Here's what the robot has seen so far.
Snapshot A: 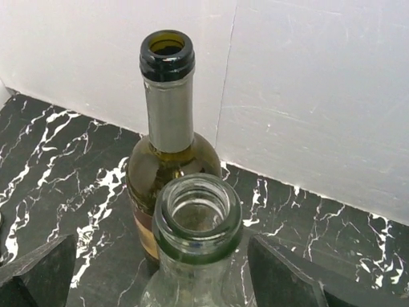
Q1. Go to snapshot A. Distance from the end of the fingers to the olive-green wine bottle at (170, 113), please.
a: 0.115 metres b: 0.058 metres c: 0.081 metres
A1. c

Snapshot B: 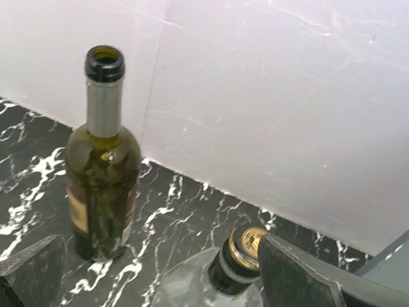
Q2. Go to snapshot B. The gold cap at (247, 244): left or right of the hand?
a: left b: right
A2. b

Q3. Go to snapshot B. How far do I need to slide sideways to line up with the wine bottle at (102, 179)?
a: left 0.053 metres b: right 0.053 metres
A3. a

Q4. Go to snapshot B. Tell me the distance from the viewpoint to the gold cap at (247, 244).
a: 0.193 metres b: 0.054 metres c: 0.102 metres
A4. a

